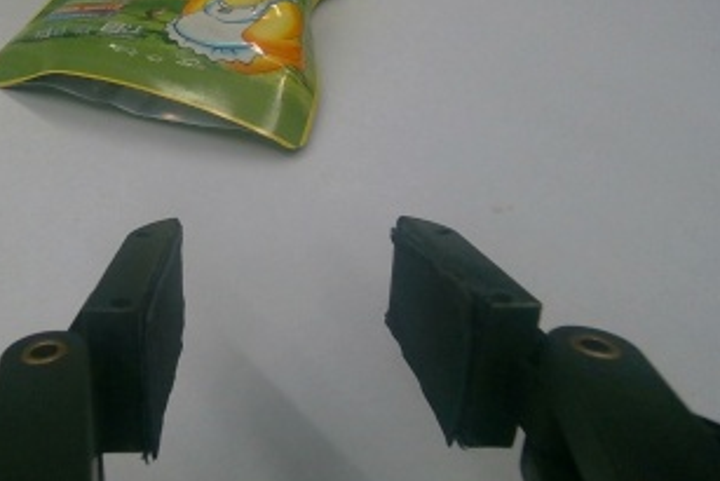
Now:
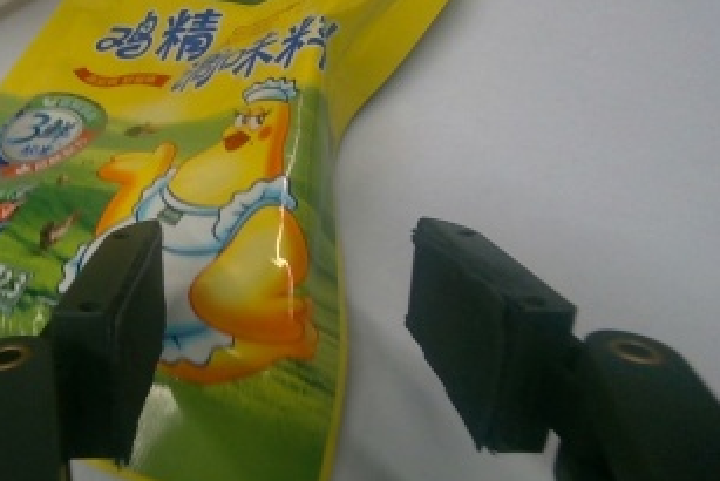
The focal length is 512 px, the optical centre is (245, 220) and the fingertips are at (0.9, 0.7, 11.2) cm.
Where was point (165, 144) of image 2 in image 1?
out of view
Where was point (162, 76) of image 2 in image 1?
out of view
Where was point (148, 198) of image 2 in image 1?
[211, 3]
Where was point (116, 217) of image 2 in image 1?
[192, 9]
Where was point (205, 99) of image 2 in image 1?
out of view
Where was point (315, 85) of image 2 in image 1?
out of view
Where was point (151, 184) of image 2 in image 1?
out of view
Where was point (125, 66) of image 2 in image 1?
out of view
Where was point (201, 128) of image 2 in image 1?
out of view
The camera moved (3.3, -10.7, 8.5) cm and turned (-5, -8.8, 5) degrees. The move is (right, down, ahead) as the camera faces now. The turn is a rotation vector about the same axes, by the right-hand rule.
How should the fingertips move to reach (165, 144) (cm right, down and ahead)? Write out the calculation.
In image 1: out of view, so can't triangulate
Estimated depth ≈ 13.9 cm
Right of the camera = (x − centre x) × depth / focal length = (165 − 245) × 13.9 / 512 = -2.2 cm
Down from the camera = (y − centre y) × depth / focal length = (144 − 220) × 13.9 / 512 = -2.1 cm
From the fingertips = (right, down, depth) − fingertips = (-2.2, -2.1, 13.9) − (0.9, 0.7, 11.2) = (-3.1, -2.8, 2.7) cm
If I closed now, would that point be between the fingertips? no
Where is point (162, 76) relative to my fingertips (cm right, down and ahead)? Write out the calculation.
In image 1: out of view, so can't triangulate
Estimated depth ≈ 16.6 cm
Right of the camera = (x − centre x) × depth / focal length = (162 − 245) × 16.6 / 512 = -2.7 cm
Down from the camera = (y − centre y) × depth / focal length = (76 − 220) × 16.6 / 512 = -4.7 cm
From the fingertips = (right, down, depth) − fingertips = (-2.7, -4.7, 16.6) − (0.9, 0.7, 11.2) = (-3.6, -5.4, 5.4) cm
If I closed now, would that point be between the fingertips? no
